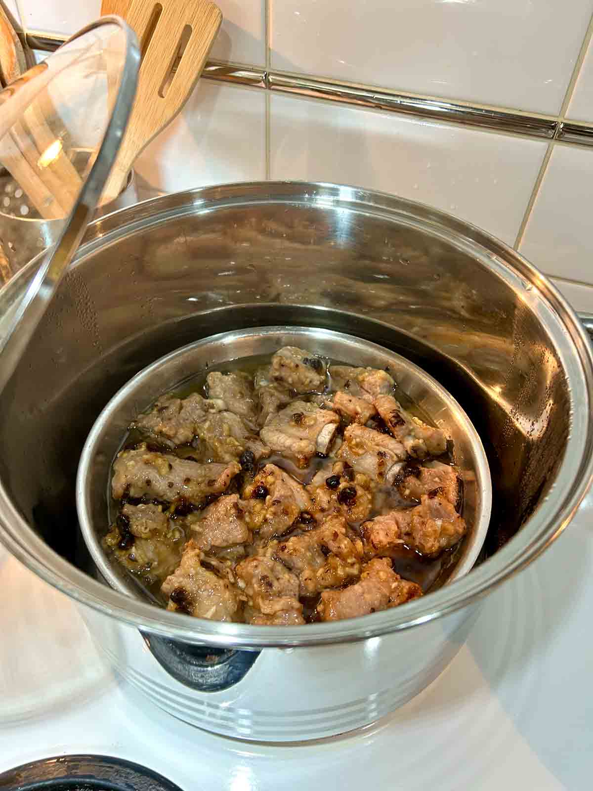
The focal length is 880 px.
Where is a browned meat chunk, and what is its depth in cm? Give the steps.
Location: (168, 477)
Endpoints: (113, 474), (232, 478)
Size in pixels = √((232 − 113)² + (478 − 474)²) = 119 px
Actual size ≈ 6.0 cm
Distance from the camera = focal length × actual size / size in pixels = 880 × 6.0 / 119 = 44.4 cm
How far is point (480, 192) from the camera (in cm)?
48.7
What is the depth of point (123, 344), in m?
0.496
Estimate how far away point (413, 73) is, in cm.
45.8
